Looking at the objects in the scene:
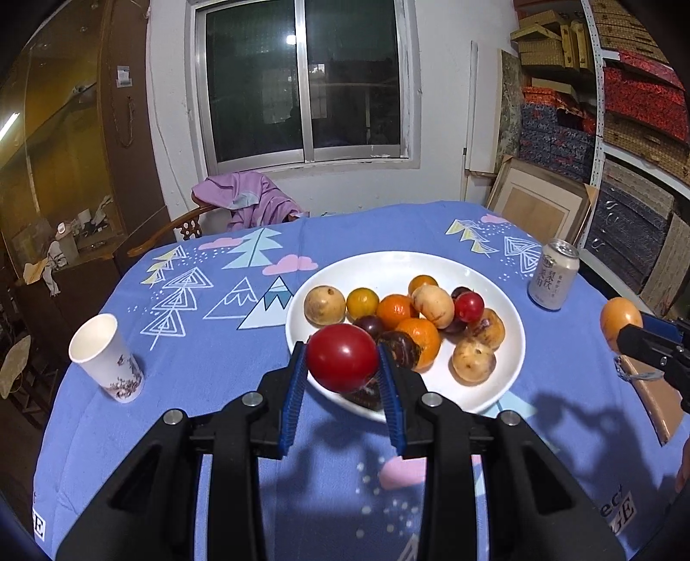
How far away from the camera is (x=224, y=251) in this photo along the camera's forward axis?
46.2 centimetres

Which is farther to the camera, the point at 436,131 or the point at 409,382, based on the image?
the point at 436,131

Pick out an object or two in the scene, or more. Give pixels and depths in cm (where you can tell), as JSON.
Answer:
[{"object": "white paper cup", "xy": [106, 358]}, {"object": "glossy round red fruit", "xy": [343, 358], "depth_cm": 10.4}, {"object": "pale aluminium drink can", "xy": [553, 274], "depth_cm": 27.2}, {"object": "wide white ceramic plate", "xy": [496, 389], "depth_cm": 18.7}]

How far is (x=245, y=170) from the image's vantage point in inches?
50.51

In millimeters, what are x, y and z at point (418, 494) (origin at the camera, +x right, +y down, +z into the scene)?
(58, 159, 148)

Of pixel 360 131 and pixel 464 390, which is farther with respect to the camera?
pixel 360 131

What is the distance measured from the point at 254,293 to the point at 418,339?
9.45 inches

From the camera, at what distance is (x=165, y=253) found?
0.483m

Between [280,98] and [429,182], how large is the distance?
932mm

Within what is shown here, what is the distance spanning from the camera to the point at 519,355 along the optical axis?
205mm

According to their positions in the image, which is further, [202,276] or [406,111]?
[406,111]

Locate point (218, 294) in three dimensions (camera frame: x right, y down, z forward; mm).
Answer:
(-182, 14, 366)

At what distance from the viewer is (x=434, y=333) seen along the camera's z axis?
0.732 ft

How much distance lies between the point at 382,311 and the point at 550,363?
0.215 meters

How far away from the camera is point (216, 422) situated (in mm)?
71

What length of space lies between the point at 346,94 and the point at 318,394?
1434mm

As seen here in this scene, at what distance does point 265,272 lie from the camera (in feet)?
1.323

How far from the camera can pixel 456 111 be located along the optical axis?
1120mm
